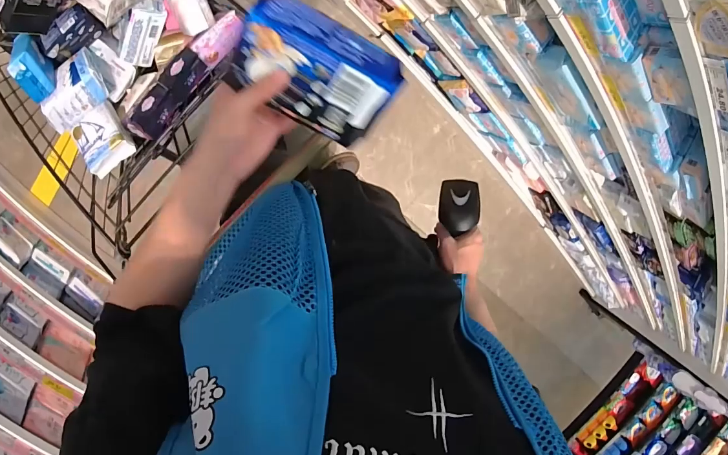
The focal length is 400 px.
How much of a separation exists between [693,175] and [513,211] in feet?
4.213

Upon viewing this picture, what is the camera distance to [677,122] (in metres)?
0.630

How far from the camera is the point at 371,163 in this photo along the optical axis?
153.9 cm

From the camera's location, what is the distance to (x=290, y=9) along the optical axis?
305 millimetres

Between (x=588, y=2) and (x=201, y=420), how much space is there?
2.195 ft

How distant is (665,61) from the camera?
45.5 centimetres

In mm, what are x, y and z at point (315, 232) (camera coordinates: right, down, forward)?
(-51, 5, 419)

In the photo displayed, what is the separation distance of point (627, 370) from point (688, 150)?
3812 millimetres

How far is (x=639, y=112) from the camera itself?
589 mm

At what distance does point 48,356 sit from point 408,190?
57.35 inches

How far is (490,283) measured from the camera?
2121 millimetres

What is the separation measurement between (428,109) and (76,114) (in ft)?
4.106

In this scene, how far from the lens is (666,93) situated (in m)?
0.489

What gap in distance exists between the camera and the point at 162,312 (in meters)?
0.344

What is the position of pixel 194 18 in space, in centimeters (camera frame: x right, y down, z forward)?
(-27.7, -33.1, 54.2)

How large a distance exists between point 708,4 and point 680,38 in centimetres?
7.3

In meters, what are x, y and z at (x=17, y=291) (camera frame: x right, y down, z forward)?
(-1.029, 0.247, 0.855)

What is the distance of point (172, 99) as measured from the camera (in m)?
0.562
